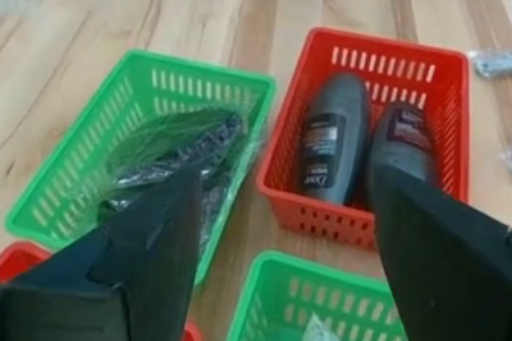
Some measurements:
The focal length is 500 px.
To line up with the red basket at (418, 73), the gripper must shift right.
With respect to the gripper tips, the lateral displacement of the green basket at (157, 86) is 79 millimetres to the left.
The range from the camera to the green basket at (157, 86) is 364 millimetres.
